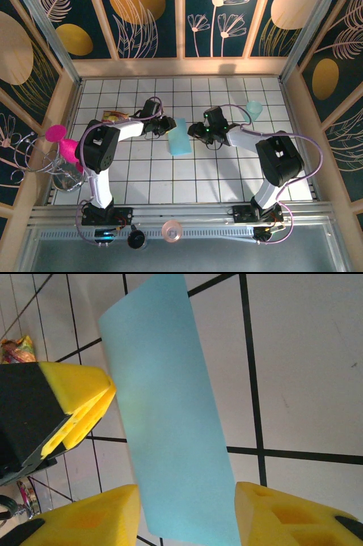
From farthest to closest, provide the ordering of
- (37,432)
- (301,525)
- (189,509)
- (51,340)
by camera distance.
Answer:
(51,340) > (189,509) > (37,432) > (301,525)

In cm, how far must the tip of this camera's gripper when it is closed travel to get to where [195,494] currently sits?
7.6

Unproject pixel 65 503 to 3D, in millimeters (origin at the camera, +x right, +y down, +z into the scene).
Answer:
(-187, 148, 359)

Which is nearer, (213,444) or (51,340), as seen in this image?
(213,444)

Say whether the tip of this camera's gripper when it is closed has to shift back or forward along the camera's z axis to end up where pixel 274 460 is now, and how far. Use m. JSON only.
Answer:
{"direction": "forward", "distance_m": 0.028}

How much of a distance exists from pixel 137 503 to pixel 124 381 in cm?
13.3

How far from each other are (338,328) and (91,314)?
0.211 m

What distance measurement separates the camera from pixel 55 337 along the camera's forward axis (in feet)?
0.942

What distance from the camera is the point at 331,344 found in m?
0.097

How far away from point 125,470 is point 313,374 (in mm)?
183

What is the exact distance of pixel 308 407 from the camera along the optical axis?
10.6 cm

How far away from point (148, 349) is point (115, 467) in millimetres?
130

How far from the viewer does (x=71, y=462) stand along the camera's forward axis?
314mm

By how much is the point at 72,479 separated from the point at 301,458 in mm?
312

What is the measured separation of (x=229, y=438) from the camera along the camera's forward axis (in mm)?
138

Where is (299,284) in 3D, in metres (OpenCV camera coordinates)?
(0.054, -0.058, 0.101)

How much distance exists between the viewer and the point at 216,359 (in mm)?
136

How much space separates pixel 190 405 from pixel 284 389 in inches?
2.46

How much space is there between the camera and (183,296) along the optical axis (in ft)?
0.476

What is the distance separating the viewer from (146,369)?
0.587 ft

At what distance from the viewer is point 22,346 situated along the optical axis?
32.6 centimetres

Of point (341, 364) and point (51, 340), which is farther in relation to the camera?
point (51, 340)

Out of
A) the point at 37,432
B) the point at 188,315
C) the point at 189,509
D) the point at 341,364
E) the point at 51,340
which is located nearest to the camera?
the point at 341,364

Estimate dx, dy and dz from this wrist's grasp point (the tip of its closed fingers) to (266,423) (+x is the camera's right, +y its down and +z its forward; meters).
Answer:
(0.044, -0.028, 0.028)

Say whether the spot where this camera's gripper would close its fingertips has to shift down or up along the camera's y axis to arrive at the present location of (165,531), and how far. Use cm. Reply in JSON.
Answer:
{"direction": "down", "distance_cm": 6.9}

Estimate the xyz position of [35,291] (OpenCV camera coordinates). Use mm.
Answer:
(-204, -170, 310)

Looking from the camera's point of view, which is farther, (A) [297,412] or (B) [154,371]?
(B) [154,371]
